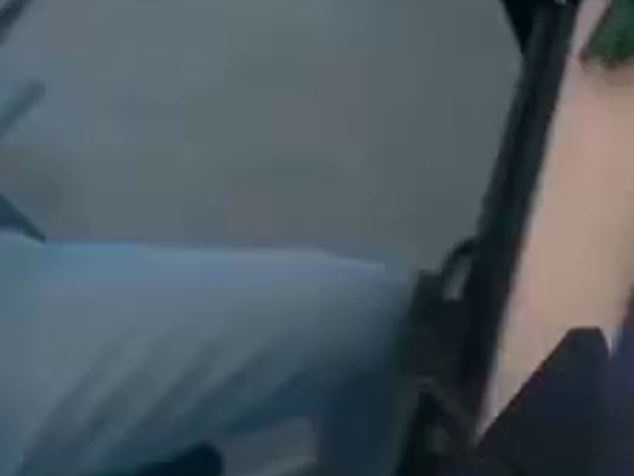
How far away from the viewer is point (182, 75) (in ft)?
6.516

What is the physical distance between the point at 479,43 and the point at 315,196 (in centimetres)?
40.9

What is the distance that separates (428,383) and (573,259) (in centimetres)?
8.9

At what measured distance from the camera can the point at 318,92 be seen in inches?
69.61

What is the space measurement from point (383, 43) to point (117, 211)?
57.8 centimetres

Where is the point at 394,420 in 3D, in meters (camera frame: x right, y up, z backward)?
(0.023, -0.051, -0.261)

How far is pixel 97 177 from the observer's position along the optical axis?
1897mm

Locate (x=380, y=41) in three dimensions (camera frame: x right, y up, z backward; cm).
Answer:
(12.8, 37.9, -177.7)

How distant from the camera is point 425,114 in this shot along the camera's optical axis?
5.258 ft

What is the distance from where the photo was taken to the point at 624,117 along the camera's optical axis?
0.356 m

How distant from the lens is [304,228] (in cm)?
156.9

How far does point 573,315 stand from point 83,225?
1594 mm

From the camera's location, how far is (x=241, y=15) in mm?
2030

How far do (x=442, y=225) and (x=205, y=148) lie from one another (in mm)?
561

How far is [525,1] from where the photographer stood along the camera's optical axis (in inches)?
16.85

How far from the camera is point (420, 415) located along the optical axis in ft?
0.873

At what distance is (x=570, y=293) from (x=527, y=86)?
0.362ft

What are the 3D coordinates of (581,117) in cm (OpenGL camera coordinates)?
(10.9, 5.0, -36.6)
